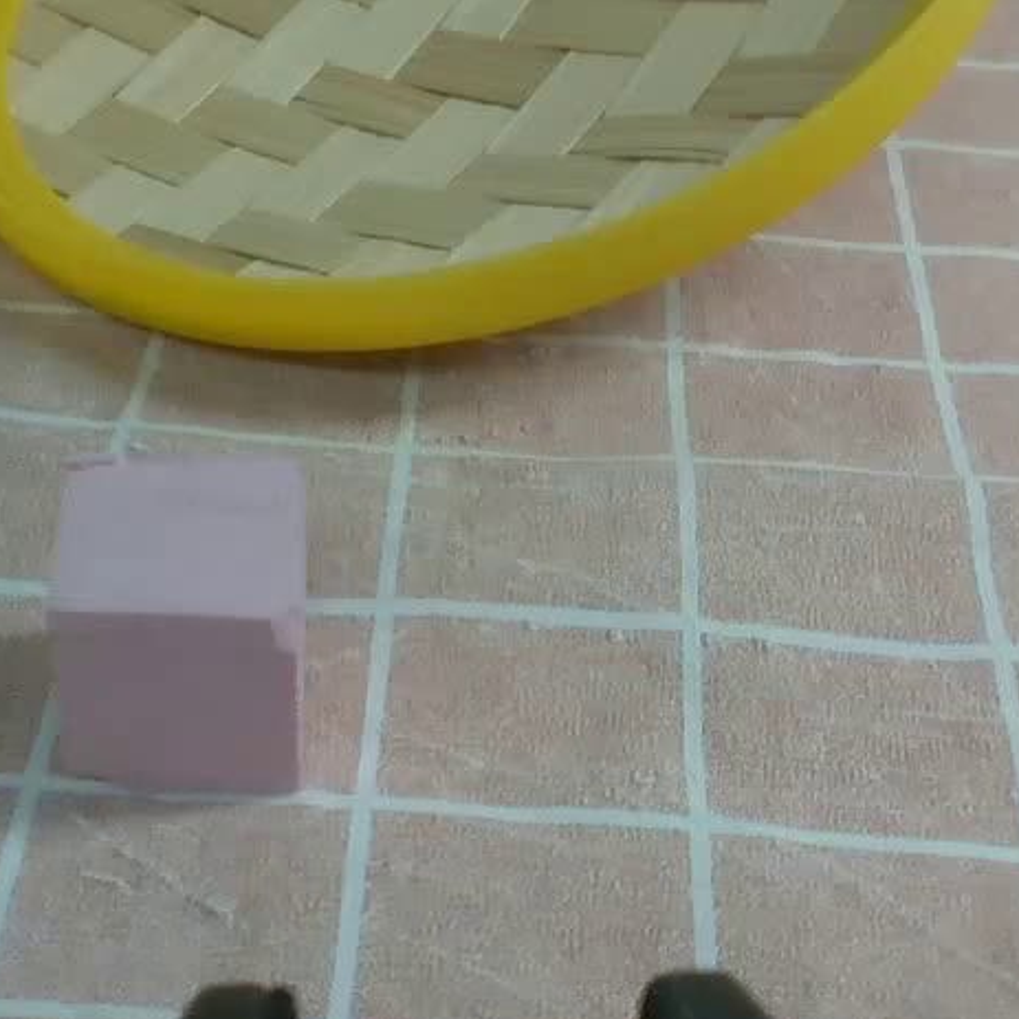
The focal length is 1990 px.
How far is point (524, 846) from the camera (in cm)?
27.8
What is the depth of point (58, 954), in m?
0.263
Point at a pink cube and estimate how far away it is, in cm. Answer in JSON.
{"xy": [179, 524], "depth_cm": 27.4}
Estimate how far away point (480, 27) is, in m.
0.415
